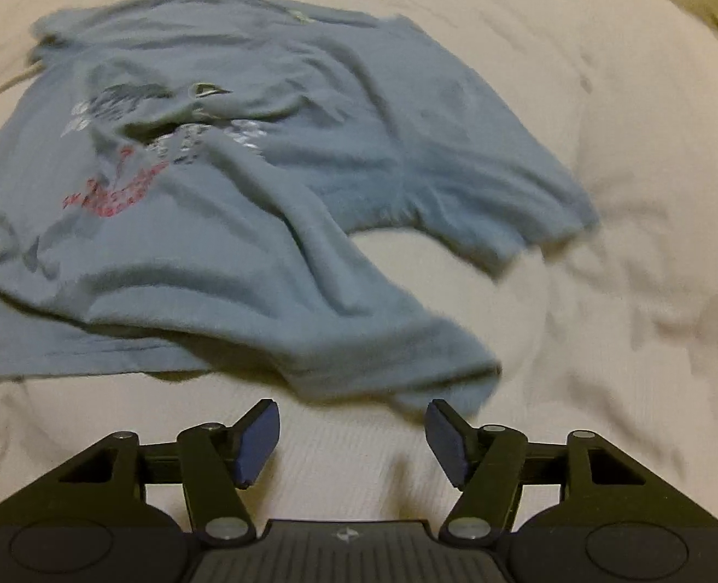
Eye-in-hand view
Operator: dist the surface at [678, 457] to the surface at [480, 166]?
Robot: The distance from the surface at [678, 457] to the surface at [480, 166] is 27.2 centimeters.
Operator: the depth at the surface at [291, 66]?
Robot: The estimated depth of the surface at [291, 66] from the camera is 32.6 centimeters.
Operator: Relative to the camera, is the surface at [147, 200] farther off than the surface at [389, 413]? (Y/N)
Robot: Y.
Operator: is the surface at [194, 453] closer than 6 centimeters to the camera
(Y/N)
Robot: N.
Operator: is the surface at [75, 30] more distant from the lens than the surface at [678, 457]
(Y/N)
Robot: Y.
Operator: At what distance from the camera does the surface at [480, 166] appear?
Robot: In camera coordinates, the surface at [480, 166] has a depth of 29.3 centimeters.
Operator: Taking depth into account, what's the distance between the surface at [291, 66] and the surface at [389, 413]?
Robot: The segment joining the surface at [291, 66] and the surface at [389, 413] has a length of 30.4 centimeters.
